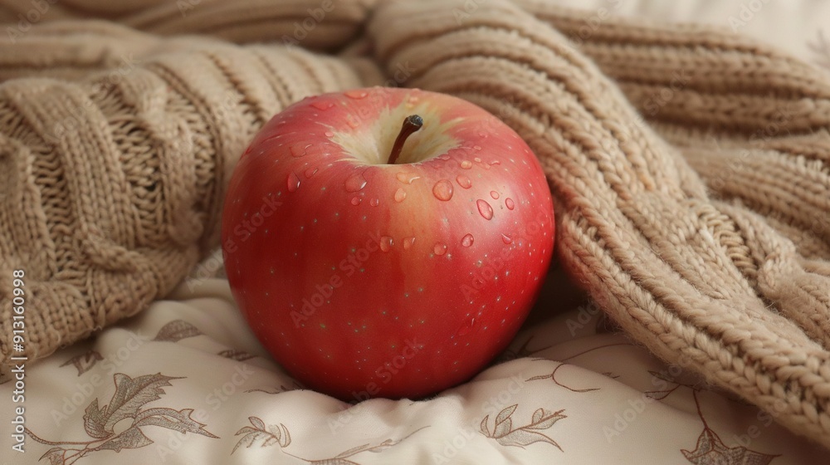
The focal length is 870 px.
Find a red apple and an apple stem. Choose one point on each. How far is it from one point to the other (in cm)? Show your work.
Red apple: at (386, 239), depth ≈ 20.1 cm
Apple stem: at (404, 135), depth ≈ 22.1 cm
Difference in the image plane ≈ 2.7 cm
Depth difference = 22.1 − 20.1 = 2.0 cm
Straight-line distance = √(difference in the image plane² + depth difference²) = √(2.7² + 2.0²) = 3.4 cm
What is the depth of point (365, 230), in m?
0.201
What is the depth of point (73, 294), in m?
0.235
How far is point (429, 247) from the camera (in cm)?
20.2
